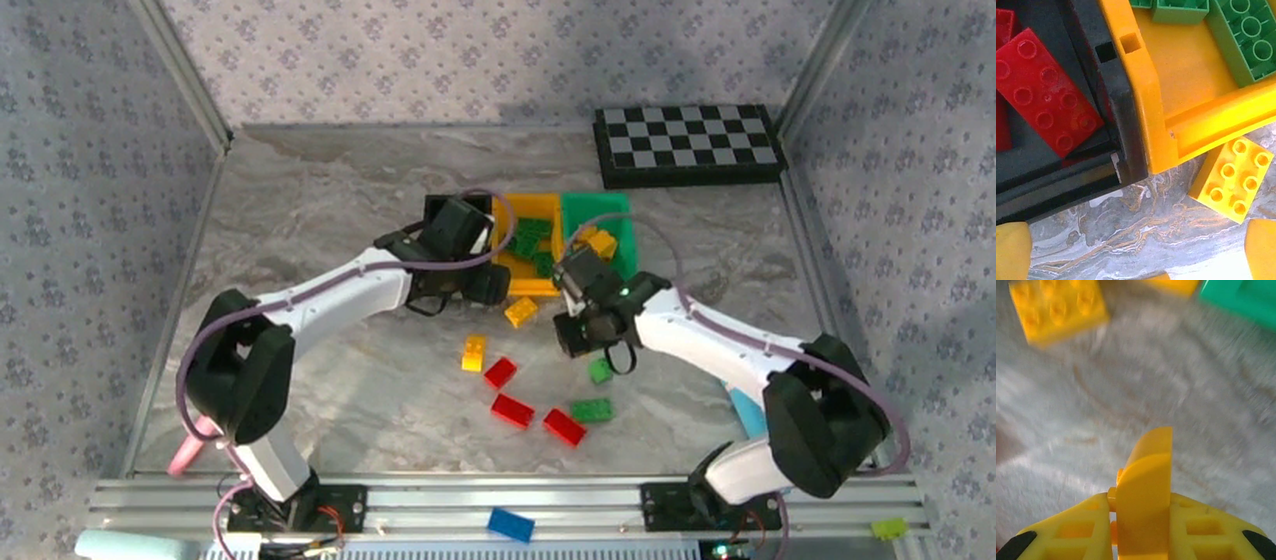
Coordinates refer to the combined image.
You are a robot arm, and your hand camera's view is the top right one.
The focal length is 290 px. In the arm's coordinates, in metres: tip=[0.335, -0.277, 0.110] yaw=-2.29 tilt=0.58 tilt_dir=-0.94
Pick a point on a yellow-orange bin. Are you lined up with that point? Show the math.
Yellow-orange bin: pixel (1188, 76)
Where the gripper would land: (1116, 201)
Offset right in the image ≈ 0.047 m
Offset up in the image ≈ 0.080 m
Image right, in the arm's axes = (cos(yaw), sin(yaw)) = (cos(-2.29), sin(-2.29)) = (-0.659, -0.752)
Image up, in the arm's axes = (-sin(yaw), cos(yaw)) = (0.752, -0.659)
Move = offset right × image right + offset up × image up = 0.047 × (-0.659, -0.752) + 0.080 × (0.752, -0.659) = (0.029, -0.088) m
Target = tip + move = (0.335, -0.277) + (0.029, -0.088) = (0.364, -0.365) m
Distance to move = √(0.029² + (-0.088)²) = 0.093 m
Lined up (within 0.02 m)? 0.093 ≥ 0.02, so no
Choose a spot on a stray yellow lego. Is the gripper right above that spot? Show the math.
Stray yellow lego: pixel (1231, 179)
Where the gripper would land: (1116, 201)
Offset right in the image ≈ 0.068 m
Offset up in the image ≈ 0.013 m
Image right, in the arm's axes = (cos(yaw), sin(yaw)) = (cos(-2.29), sin(-2.29)) = (-0.659, -0.752)
Image up, in the arm's axes = (-sin(yaw), cos(yaw)) = (0.752, -0.659)
Move = offset right × image right + offset up × image up = 0.068 × (-0.659, -0.752) + 0.013 × (0.752, -0.659) = (-0.035, -0.060) m
Target = tip + move = (0.335, -0.277) + (-0.035, -0.060) = (0.300, -0.337) m
Distance to move = √((-0.035)² + (-0.060)²) = 0.069 m
Lined up (within 0.02 m)? 0.069 ≥ 0.02, so no
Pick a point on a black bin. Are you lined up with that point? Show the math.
Black bin: pixel (1081, 32)
Where the gripper would land: (1116, 201)
Offset right in the image ≈ -0.019 m
Offset up in the image ≈ 0.075 m
Image right, in the arm's axes = (cos(yaw), sin(yaw)) = (cos(-2.29), sin(-2.29)) = (-0.659, -0.752)
Image up, in the arm's axes = (-sin(yaw), cos(yaw)) = (0.752, -0.659)
Move = offset right × image right + offset up × image up = -0.019 × (-0.659, -0.752) + 0.075 × (0.752, -0.659) = (0.069, -0.035) m
Target = tip + move = (0.335, -0.277) + (0.069, -0.035) = (0.404, -0.312) m
Distance to move = √(0.069² + (-0.035)²) = 0.077 m
Lined up (within 0.02 m)? 0.077 ≥ 0.02, so no
